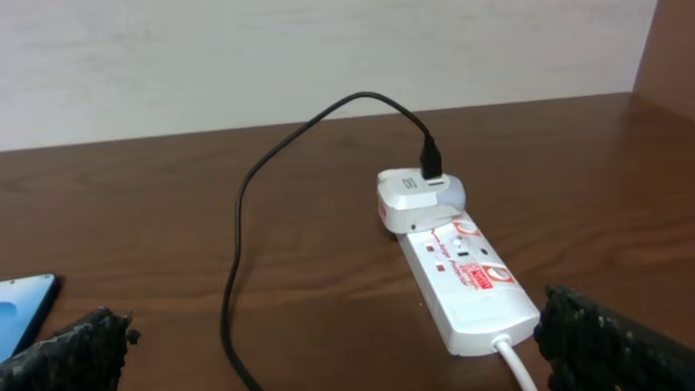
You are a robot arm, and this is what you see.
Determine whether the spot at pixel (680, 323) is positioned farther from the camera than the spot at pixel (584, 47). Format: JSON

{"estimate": false}

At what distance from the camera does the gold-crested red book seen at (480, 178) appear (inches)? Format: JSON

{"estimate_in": null}

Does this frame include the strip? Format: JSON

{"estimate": true}

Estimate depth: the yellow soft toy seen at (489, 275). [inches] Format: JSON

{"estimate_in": null}

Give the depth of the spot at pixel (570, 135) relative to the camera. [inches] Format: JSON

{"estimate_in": 21.8}

